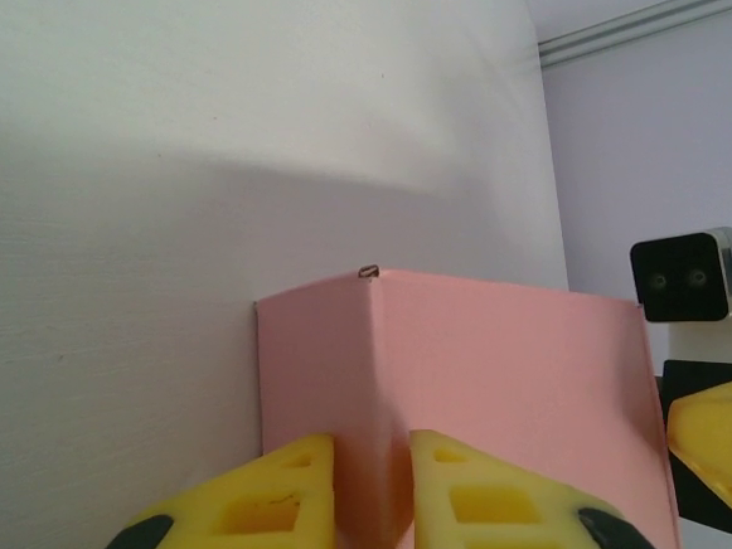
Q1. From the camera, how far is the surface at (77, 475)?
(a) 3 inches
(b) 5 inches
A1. a

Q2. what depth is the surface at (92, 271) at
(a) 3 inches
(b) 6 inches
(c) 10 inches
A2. a

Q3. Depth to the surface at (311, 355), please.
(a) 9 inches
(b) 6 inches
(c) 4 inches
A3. c

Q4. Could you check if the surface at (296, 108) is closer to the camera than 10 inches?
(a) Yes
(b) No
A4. a

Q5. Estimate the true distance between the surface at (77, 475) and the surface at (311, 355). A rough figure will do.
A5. 2 inches

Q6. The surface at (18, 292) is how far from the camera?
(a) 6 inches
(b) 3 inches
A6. b

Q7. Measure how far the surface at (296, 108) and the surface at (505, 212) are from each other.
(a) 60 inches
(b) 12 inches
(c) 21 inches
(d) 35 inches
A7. b

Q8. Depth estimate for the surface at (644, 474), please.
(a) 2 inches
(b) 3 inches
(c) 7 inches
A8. c

